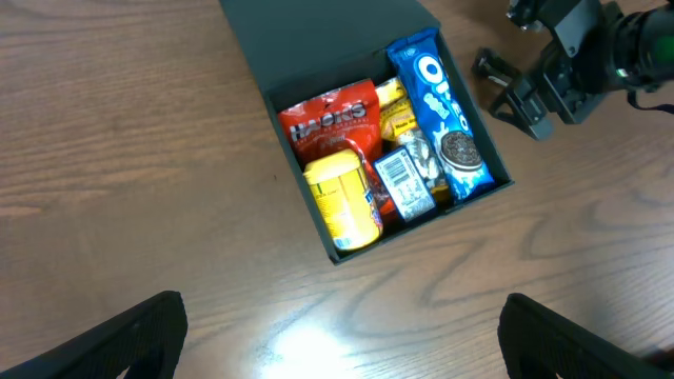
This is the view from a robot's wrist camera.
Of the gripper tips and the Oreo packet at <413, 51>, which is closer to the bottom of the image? the gripper tips
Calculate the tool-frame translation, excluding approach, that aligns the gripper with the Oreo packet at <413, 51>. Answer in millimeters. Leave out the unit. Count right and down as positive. 73, -47
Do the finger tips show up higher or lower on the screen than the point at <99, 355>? higher
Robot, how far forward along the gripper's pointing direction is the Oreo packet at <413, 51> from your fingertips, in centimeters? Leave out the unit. 29.4
